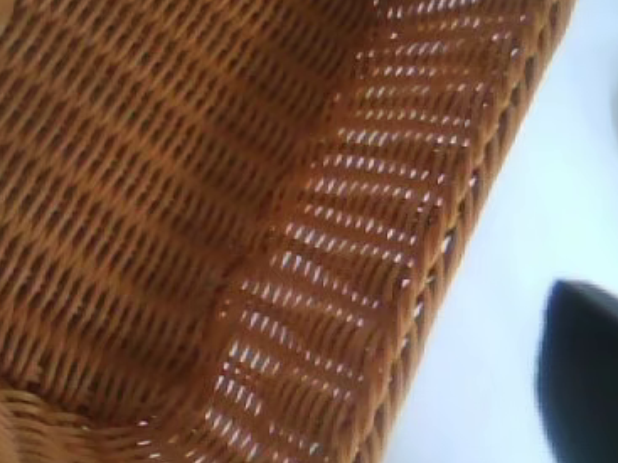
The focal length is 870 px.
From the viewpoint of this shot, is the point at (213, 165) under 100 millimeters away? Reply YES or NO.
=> NO.
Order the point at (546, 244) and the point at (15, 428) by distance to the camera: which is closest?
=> The point at (15, 428).
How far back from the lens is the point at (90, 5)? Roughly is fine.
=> 295 millimeters.
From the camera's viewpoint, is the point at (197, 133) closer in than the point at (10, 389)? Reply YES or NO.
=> NO.
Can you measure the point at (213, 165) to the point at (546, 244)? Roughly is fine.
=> 204 millimeters.
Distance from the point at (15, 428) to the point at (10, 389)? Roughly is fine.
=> 25 millimeters.
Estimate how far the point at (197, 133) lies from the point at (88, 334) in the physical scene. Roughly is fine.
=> 82 millimeters.
